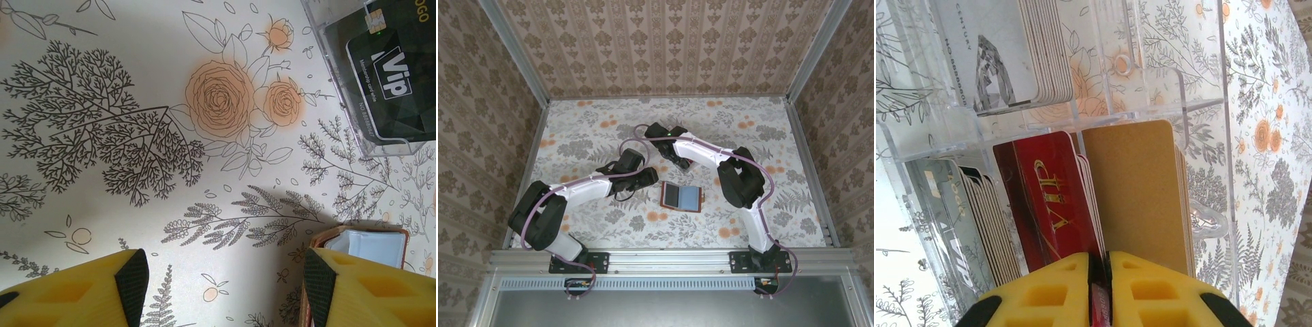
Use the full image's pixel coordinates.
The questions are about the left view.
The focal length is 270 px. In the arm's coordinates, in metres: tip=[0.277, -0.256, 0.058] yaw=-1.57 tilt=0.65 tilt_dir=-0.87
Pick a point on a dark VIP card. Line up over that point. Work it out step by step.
Dark VIP card: at (391, 75)
Spot straight below the gripper: (180, 229)
Error right in the image ≈ 0.120 m
Error up in the image ≈ 0.081 m
Image right, in the arm's axes = (cos(yaw), sin(yaw)) = (cos(-1.57), sin(-1.57)) = (0.001, -1.000)
Image up, in the arm's axes = (-sin(yaw), cos(yaw)) = (1.000, 0.001)
Move = error right · image right + error up · image up = 0.120 · (0.001, -1.000) + 0.081 · (1.000, 0.001) = (0.081, -0.120) m
New position = tip + move = (0.277, -0.256) + (0.081, -0.120) = (0.358, -0.376) m
Distance to move = √(0.081² + (-0.120)²) = 0.145 m
Lined up before moving (within 0.02 m)? 0.145 ≥ 0.02, so no
